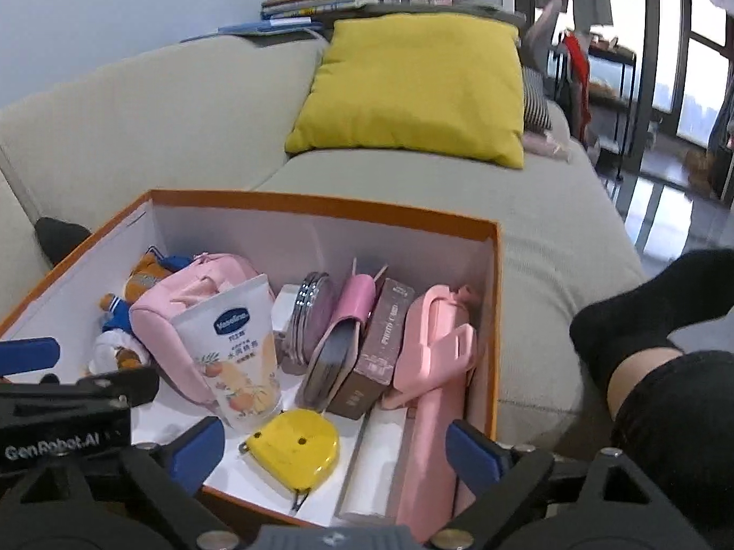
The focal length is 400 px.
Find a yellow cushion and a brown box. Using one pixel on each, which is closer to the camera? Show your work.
Yellow cushion: at (418, 83), depth ≈ 64.1 cm
Brown box: at (381, 345), depth ≈ 24.6 cm
Comparison: 24.6 < 64.1
Closer: brown box
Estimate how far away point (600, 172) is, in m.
1.76
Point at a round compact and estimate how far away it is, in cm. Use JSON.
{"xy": [309, 313], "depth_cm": 27.8}
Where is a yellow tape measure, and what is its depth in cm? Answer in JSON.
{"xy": [293, 449], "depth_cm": 23.6}
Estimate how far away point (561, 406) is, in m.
0.29
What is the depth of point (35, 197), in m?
0.33
